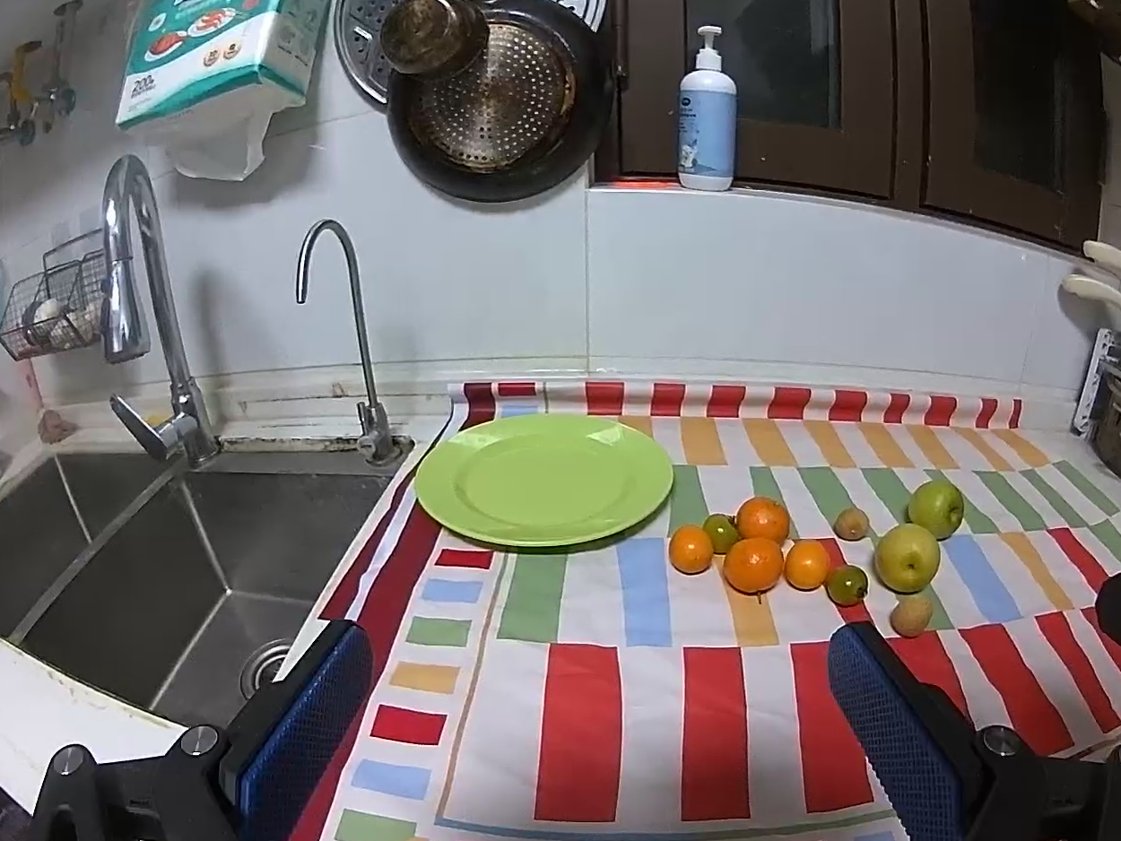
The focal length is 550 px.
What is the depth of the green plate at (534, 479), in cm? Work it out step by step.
Physical span ≈ 21.7 cm
Edge pixels: (415, 480), (672, 480)
Apparent span = 672 - 415 = 257 px
Depth = focal length × physical span / apparent span = 550 × 21.7 / 257 = 46.4 cm
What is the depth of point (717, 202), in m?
0.513
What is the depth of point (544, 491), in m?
0.465
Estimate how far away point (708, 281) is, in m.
0.557
